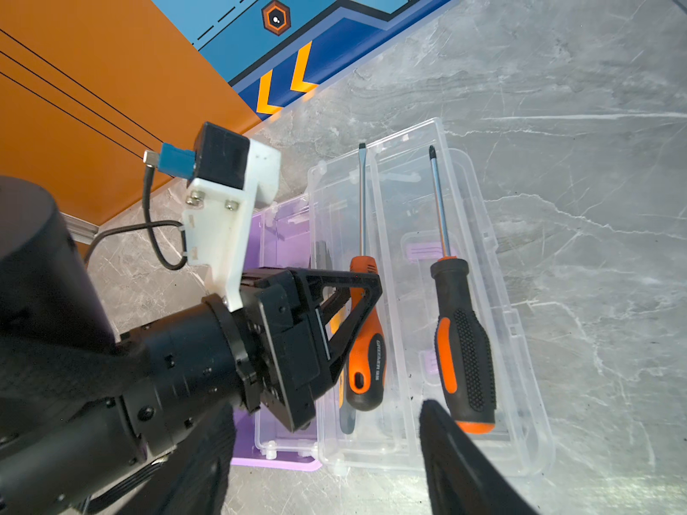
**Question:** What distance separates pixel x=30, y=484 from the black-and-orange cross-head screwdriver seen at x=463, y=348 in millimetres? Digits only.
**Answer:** 197

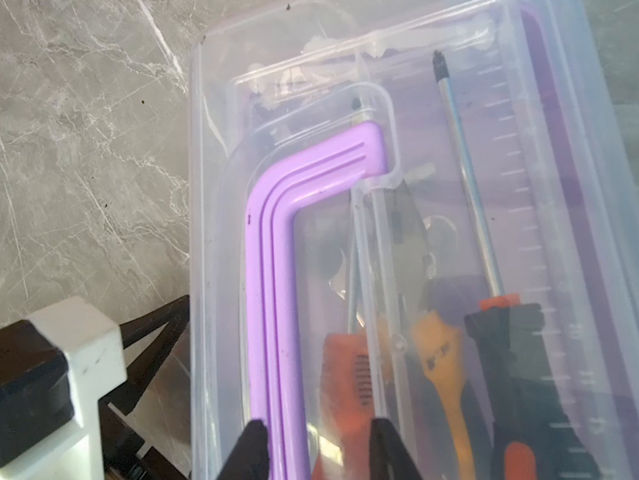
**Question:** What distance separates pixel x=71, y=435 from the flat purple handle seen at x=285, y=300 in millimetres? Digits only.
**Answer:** 105

